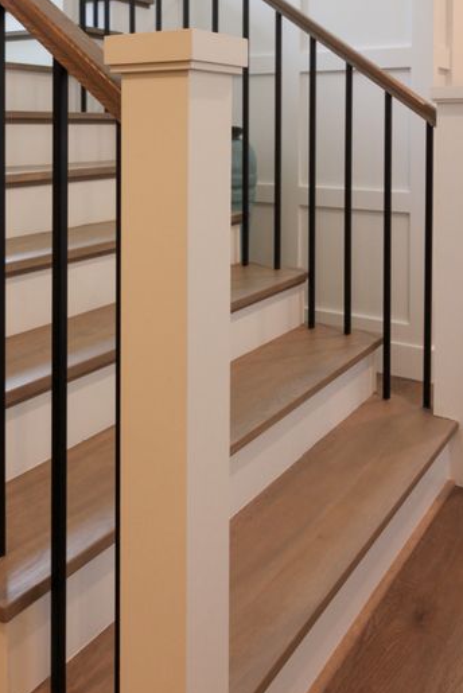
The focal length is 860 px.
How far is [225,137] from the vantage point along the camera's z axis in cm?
95

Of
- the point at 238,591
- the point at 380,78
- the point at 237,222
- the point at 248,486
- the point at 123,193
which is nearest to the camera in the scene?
the point at 123,193

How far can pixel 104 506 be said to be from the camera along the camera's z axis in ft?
4.80

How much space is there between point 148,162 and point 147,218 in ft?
0.20

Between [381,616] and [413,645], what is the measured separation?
105 mm

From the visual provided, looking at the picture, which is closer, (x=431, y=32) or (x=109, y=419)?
(x=109, y=419)

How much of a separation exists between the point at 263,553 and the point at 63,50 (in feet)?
3.54

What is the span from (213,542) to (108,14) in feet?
9.01

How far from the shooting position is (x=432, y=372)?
3.01 meters

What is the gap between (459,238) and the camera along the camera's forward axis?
2.41 m

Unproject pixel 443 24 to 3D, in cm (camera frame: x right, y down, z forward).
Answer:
(80, -123, 332)

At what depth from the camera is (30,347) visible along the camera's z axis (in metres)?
1.76

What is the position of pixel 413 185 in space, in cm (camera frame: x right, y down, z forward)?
(67, -60, 324)

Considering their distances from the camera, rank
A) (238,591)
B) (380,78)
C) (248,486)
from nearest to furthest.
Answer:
(238,591), (248,486), (380,78)

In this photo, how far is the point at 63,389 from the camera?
117 centimetres

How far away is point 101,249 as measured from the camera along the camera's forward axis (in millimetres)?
2050

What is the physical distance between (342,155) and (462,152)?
3.44 ft

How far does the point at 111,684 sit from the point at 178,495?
0.50 metres

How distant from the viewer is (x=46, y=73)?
282cm

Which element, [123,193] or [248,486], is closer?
[123,193]

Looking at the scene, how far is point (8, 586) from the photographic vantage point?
4.02 feet

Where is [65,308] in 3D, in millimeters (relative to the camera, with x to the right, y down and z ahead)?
(-225, -51, 1138)

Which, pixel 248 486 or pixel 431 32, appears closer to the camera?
pixel 248 486
